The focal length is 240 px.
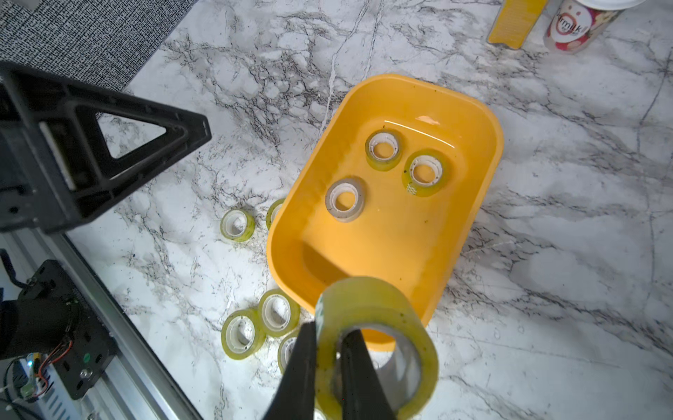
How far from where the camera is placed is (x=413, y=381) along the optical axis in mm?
87

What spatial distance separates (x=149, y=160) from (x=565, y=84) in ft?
1.436

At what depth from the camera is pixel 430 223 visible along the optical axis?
0.270m

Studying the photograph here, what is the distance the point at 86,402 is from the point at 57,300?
0.439 feet

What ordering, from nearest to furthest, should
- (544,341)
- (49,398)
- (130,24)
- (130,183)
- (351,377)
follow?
(351,377) → (130,183) → (544,341) → (49,398) → (130,24)

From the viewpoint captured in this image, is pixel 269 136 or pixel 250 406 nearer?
pixel 250 406

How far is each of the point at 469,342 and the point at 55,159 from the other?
0.327m

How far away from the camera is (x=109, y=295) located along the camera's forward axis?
338 mm

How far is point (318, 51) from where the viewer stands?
0.388 metres

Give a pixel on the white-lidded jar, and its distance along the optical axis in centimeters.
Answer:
[577,22], 26.2 centimeters

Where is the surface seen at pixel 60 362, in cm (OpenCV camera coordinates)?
(-35.2, 19.3, 30.9)

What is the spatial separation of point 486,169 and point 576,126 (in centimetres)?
16.1

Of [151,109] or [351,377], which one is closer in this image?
[351,377]

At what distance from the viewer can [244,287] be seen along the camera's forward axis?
0.984 feet

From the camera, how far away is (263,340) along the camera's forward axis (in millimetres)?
272

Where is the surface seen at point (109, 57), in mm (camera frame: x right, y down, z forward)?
(-433, -273, 464)

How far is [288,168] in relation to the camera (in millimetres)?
336

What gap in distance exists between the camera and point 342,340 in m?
0.081

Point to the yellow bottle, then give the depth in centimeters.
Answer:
(514, 22), 28.3 centimeters
